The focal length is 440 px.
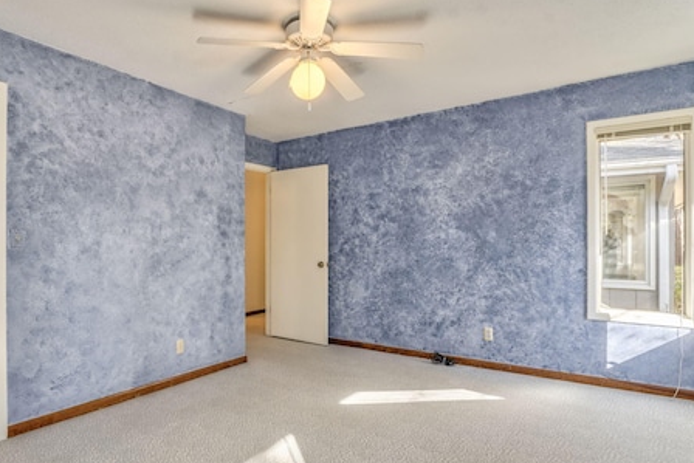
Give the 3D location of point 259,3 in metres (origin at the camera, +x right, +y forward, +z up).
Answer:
(-0.47, 2.26, 1.18)

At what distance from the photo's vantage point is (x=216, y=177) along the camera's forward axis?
3.84 meters

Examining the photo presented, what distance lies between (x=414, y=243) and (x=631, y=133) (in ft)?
6.32

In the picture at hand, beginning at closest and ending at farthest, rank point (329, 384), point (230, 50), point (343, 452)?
point (343, 452) → point (230, 50) → point (329, 384)

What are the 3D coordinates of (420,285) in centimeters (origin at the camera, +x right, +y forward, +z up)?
(71, 451, -55)

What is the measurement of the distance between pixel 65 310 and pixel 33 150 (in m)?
1.04

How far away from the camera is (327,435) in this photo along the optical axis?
101 inches

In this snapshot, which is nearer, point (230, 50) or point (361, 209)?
point (230, 50)

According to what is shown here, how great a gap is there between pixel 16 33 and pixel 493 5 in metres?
2.73

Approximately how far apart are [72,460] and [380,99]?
138 inches

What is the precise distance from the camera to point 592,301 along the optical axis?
148 inches

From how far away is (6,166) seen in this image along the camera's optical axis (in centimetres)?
234

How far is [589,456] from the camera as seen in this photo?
2495mm

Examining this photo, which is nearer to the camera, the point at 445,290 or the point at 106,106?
the point at 106,106

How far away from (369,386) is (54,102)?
10.1 ft

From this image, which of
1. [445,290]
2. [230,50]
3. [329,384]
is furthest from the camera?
[445,290]

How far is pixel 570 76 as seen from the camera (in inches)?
145

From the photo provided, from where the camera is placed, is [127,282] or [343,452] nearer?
[343,452]

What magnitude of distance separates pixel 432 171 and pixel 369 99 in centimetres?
99

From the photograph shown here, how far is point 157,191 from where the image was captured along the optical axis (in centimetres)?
329

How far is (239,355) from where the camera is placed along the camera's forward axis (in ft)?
13.2

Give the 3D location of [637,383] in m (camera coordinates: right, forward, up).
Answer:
(2.18, 3.63, -1.17)

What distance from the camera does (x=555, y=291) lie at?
3910 millimetres
